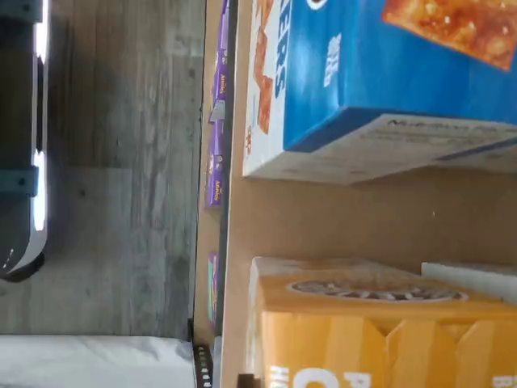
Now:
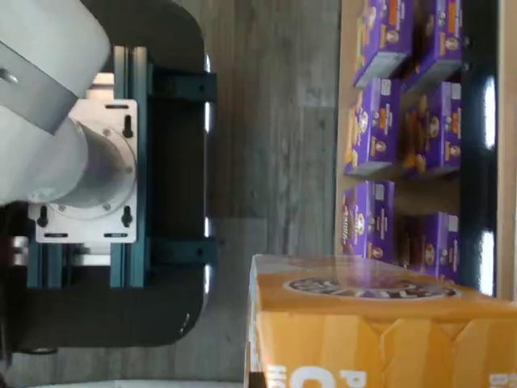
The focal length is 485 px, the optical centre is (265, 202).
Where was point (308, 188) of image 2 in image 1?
[177, 139]
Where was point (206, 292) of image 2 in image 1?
[36, 228]
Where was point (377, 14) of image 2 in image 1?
out of view
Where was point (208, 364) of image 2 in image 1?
[65, 318]
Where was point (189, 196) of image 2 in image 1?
[14, 124]
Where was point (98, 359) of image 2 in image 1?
out of view
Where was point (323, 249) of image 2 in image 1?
[191, 201]
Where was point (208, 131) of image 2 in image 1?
[42, 57]
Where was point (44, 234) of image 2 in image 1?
out of view
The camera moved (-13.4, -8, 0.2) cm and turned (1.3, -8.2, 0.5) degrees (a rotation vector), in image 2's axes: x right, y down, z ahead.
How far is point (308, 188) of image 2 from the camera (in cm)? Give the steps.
Same point in image 1: (177, 139)
Lens distortion: small
Corrected for the turn = (177, 139) rotated by (-1.3, 8.2, -0.5) degrees = (247, 152)
Shift in x = 247 - 308 = -61 px
Pixels from centre = 247 - 265 = -18 px
Depth = (focal length * move right - pixels from centre * move ahead) / shift = (485 * (-13.4) - (-18) * 0.2) / (-61) = (-6499 - (-3.6)) / (-61) = -6495.4 / (-61) = 106.5 cm
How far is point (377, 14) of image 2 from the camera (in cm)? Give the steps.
Same point in image 1: out of view, so can't triangulate
Estimated depth: about 81.3 cm
